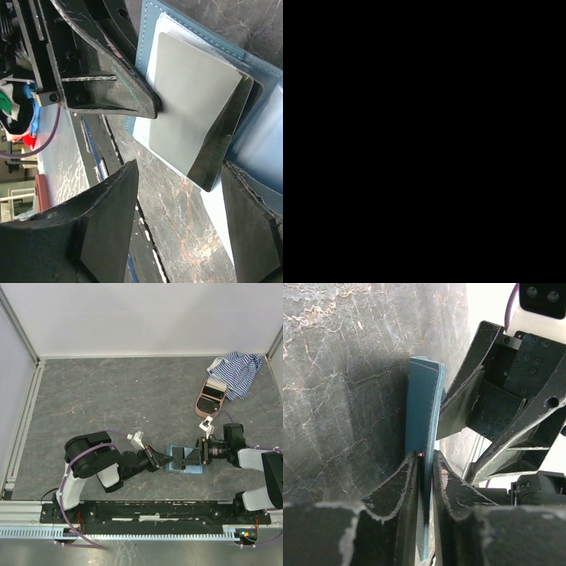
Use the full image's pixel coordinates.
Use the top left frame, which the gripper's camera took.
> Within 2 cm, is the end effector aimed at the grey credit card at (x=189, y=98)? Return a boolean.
false
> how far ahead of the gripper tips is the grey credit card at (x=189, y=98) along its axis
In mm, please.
Approximately 22 mm.
